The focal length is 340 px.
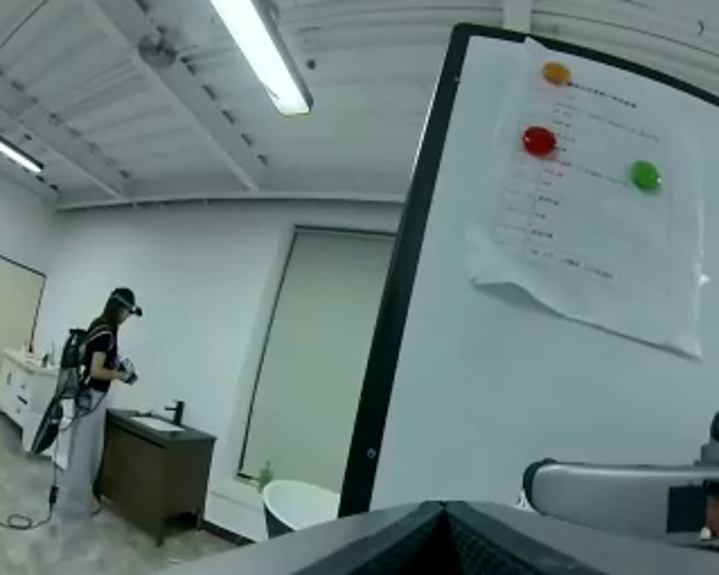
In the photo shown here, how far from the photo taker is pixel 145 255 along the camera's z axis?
345.8cm

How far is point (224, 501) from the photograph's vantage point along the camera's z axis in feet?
7.686

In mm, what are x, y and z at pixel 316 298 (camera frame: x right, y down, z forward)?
(-343, 87, 2771)

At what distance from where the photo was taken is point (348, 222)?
2.905 m

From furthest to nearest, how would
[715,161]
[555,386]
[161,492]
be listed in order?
1. [161,492]
2. [715,161]
3. [555,386]

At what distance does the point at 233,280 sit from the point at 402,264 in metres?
2.975

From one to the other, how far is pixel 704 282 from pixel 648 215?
0.080m

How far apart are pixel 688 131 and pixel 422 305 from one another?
363 mm

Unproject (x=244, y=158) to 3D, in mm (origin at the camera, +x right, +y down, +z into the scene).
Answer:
(-944, -1040, 2771)

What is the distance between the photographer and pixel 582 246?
0.768ft

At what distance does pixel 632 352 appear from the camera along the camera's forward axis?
0.649 feet

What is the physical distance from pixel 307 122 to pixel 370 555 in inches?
104.25

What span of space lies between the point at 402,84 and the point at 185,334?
2.578 metres

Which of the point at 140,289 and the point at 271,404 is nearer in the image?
the point at 271,404

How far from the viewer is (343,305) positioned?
2687mm

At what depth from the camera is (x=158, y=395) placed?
2823 mm

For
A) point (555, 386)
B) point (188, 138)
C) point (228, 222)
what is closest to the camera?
point (555, 386)

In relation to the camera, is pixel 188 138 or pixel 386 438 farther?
pixel 188 138

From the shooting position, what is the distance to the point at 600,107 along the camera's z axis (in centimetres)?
28.2

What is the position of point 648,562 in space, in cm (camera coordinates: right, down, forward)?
(6.7, 6.6, 4.6)

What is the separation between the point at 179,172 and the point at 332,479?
3264 millimetres

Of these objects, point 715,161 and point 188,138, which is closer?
point 715,161

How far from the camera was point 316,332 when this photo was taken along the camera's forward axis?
2667 millimetres
